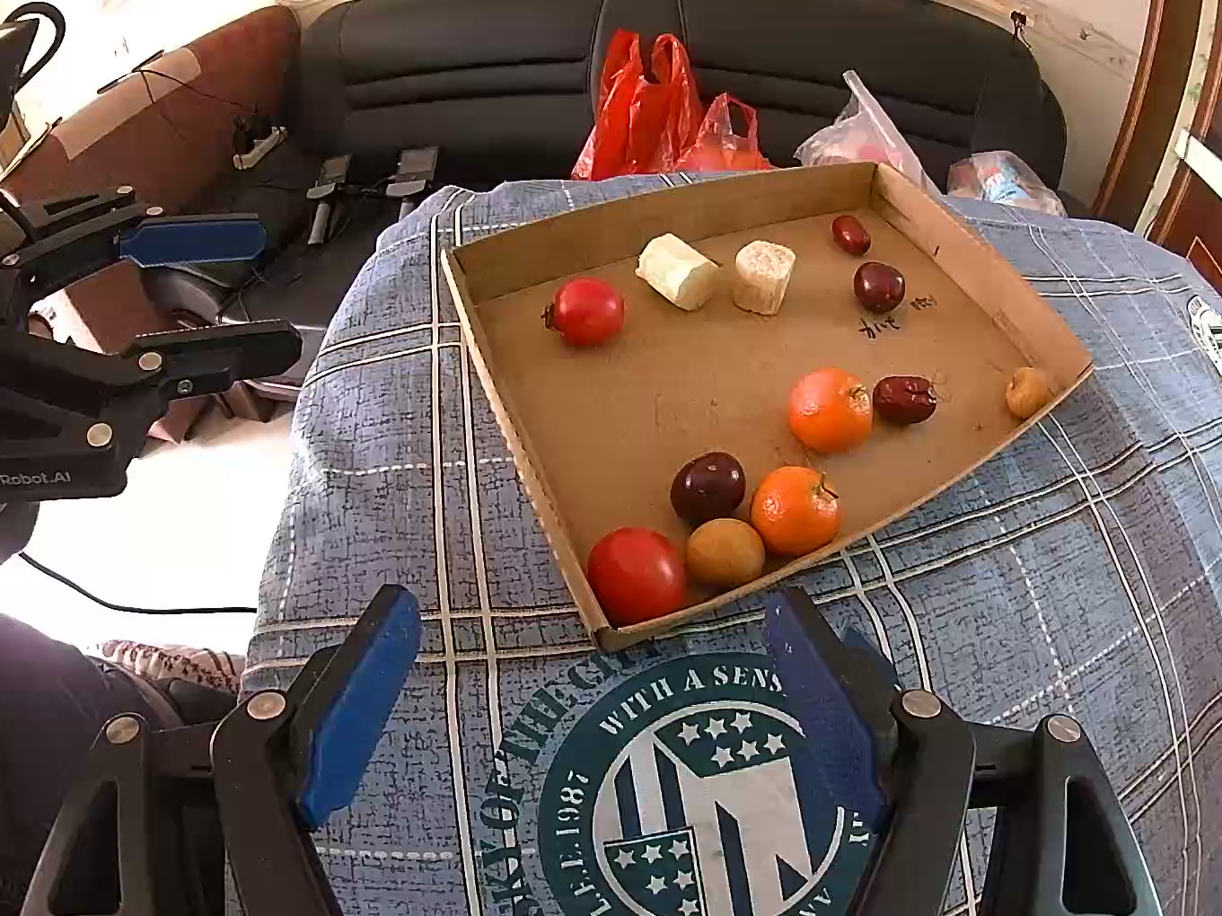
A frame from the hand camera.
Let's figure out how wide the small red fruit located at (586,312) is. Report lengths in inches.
1.3

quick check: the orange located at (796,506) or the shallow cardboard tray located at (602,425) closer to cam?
orange

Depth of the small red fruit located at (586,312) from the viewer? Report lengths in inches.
9.6

